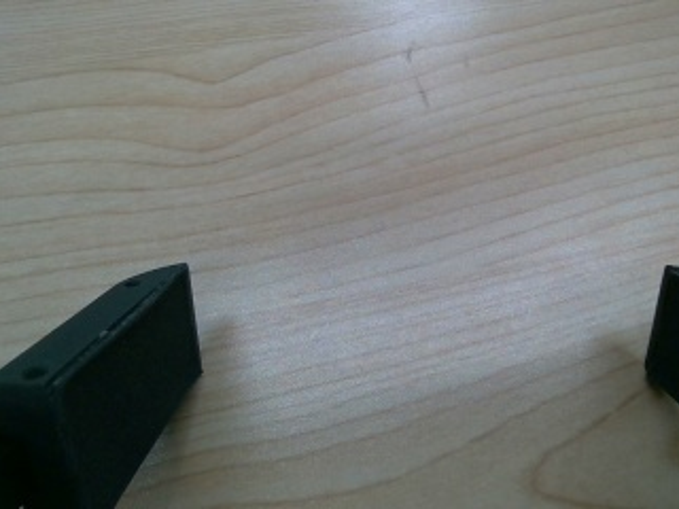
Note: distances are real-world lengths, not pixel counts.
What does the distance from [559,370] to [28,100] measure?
0.511 feet

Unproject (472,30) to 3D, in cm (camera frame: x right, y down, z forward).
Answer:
(4.1, -6.9, 13.8)

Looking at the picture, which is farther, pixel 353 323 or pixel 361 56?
pixel 361 56

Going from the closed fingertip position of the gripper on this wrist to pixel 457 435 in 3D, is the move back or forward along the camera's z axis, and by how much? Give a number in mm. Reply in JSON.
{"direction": "back", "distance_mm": 22}

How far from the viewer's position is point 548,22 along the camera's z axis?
0.137 meters

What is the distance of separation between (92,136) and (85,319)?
7.7 centimetres

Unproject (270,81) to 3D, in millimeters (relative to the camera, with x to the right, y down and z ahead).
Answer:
(-19, -50, 133)

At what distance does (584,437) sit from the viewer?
0.087 m

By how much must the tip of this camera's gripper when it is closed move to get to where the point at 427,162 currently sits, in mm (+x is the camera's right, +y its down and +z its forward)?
(3, -30, 6)

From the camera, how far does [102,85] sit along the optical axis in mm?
137

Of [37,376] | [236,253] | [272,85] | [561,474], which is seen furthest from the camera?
[272,85]

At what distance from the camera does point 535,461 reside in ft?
0.282

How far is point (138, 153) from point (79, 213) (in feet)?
0.069

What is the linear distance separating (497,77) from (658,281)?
70 mm

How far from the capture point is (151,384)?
0.246 ft

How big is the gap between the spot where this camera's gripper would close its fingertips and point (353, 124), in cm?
4.7

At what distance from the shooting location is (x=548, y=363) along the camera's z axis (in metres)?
0.093

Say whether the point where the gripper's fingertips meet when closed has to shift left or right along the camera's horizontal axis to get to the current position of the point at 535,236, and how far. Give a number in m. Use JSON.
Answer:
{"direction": "right", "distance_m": 0.027}

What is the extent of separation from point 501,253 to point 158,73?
4.33 inches

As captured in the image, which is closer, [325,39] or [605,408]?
[605,408]

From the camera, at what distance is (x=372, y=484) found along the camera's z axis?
0.087 meters

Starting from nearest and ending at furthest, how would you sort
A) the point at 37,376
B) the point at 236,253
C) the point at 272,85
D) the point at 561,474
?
the point at 37,376 < the point at 561,474 < the point at 236,253 < the point at 272,85

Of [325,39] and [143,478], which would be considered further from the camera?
[325,39]

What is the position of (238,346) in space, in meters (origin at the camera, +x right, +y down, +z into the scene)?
(-0.021, 0.020, 0.101)

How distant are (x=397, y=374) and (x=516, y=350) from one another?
0.085ft

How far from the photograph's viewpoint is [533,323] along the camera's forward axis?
9.7 cm

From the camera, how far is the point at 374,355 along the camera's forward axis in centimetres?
9.7
